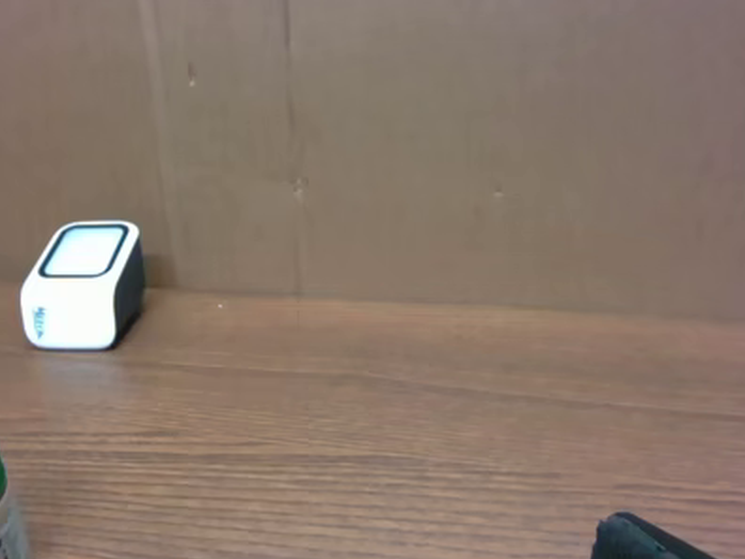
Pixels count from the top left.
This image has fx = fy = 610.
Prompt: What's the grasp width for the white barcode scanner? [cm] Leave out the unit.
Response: 11.1

